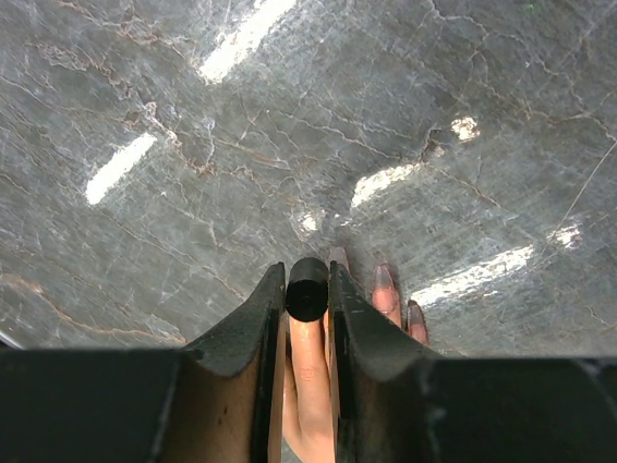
Along the camera's viewing axis, the black brush cap @ <307, 291> is 144 mm out.
Along the camera's viewing axis, point <433, 71> is 141 mm out.
Point <407, 75> appears at a camera distance of 144 mm.
The scene depth at point <457, 291> is 194 mm.
From point <614, 272> to point <437, 409> it is 178 mm.
Between point <437, 409> and point <171, 262>, the one more in the foreground is point <437, 409>.
Point <498, 215> is at a depth of 166 mm.
In camera coordinates, point <614, 272> has a depth of 170 mm.
